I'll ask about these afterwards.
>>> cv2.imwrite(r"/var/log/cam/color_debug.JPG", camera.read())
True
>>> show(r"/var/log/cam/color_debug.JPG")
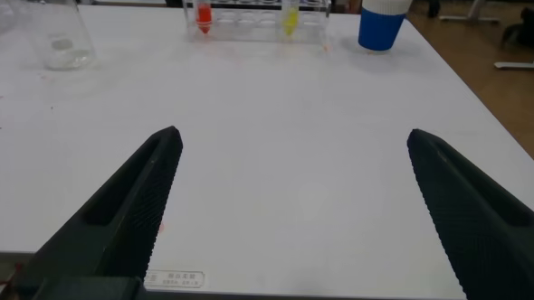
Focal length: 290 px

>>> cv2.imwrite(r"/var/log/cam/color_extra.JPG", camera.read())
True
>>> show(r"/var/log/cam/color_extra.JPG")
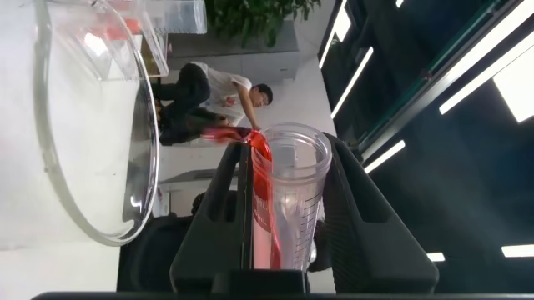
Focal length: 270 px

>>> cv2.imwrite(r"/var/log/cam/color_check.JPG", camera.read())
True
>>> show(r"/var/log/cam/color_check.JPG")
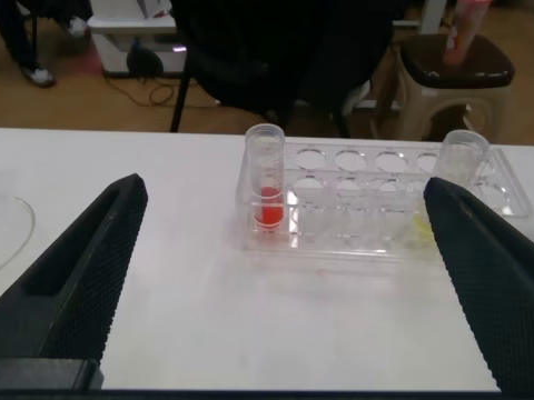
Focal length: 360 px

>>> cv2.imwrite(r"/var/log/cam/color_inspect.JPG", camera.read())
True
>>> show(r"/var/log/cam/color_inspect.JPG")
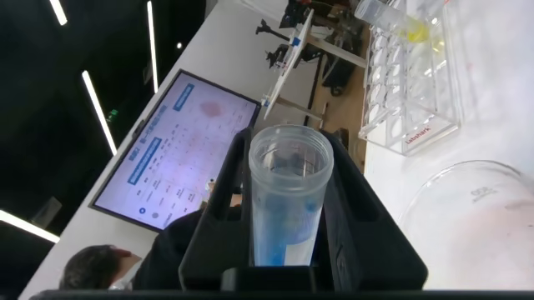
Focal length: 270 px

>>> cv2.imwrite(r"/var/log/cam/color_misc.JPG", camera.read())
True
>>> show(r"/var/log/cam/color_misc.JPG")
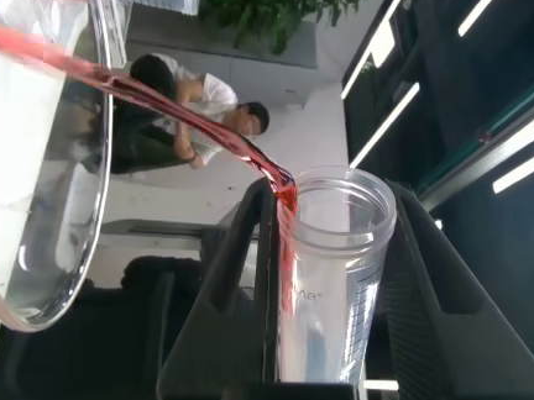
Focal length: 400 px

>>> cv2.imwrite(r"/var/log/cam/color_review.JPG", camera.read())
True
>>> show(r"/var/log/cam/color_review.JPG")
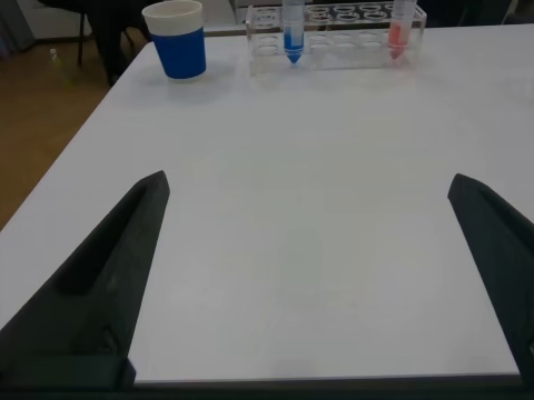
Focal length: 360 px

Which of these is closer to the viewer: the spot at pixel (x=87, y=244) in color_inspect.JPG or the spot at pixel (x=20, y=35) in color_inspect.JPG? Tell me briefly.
Pretty sure it's the spot at pixel (x=87, y=244) in color_inspect.JPG.

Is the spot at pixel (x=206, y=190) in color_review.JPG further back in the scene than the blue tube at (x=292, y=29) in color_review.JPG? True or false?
false

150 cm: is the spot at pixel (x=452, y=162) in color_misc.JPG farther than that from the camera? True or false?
true

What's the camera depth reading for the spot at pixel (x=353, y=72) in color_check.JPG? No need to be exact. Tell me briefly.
100 cm from the camera.

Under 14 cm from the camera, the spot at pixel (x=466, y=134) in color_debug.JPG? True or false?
false

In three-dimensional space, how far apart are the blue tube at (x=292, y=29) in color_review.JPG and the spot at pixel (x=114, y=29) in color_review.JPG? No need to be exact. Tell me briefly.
It's about 186 cm.

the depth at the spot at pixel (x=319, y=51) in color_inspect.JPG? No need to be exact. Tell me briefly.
Roughly 316 cm from the viewpoint.

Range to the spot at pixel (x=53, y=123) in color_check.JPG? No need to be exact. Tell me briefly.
The spot at pixel (x=53, y=123) in color_check.JPG sits about 175 cm away.

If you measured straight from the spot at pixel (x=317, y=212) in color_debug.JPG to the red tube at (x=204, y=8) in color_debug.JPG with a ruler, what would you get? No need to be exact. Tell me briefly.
Best guess: 39 cm.

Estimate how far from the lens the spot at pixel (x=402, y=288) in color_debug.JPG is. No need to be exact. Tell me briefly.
The camera is 21 cm from the spot at pixel (x=402, y=288) in color_debug.JPG.

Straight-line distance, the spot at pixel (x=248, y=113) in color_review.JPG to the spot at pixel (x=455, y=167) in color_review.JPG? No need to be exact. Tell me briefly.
They're about 24 cm apart.

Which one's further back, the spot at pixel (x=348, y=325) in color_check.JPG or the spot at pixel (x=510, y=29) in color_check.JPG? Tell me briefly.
That's the spot at pixel (x=510, y=29) in color_check.JPG.

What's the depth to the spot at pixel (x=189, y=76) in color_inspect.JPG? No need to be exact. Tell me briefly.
Maybe 345 cm.

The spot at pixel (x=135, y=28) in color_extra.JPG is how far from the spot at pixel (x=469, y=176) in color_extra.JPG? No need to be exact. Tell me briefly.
About 423 cm.

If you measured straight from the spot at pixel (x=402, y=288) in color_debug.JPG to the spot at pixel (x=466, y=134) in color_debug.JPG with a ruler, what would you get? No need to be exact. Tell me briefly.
They're about 22 cm apart.

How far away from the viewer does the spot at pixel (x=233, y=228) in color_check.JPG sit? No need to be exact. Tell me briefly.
Its depth is about 37 cm.

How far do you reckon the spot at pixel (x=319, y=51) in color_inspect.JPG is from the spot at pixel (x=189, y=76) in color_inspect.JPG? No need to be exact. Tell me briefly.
Roughly 165 cm in a straight line.

